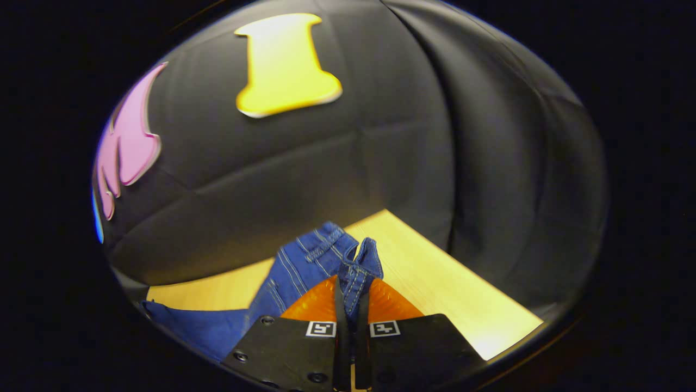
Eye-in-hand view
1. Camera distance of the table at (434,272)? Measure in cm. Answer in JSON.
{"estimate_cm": 21.8}
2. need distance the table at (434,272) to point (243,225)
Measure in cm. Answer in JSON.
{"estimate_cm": 32.1}
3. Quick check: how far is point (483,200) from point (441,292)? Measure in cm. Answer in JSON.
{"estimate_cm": 33.6}
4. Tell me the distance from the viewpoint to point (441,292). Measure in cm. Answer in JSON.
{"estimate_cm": 18.4}
